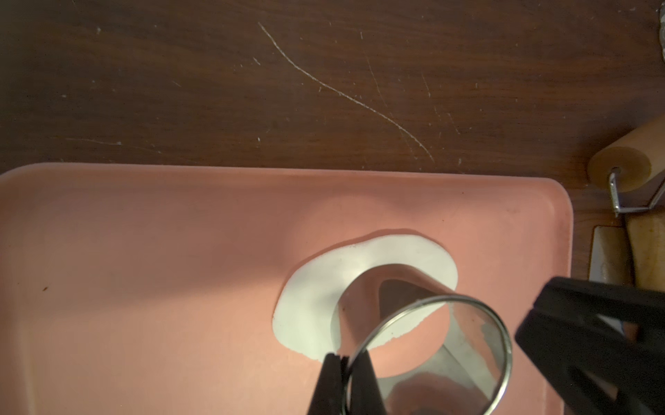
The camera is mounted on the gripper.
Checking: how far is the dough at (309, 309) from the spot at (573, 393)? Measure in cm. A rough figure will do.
12 centimeters
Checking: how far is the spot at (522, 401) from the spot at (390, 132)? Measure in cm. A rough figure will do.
26 centimeters
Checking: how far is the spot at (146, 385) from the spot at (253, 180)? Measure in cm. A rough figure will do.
13 centimeters
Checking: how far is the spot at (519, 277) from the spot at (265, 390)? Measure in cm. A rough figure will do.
22 centimeters
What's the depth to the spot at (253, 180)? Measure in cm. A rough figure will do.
14 centimeters
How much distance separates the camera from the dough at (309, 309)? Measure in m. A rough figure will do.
0.16 meters
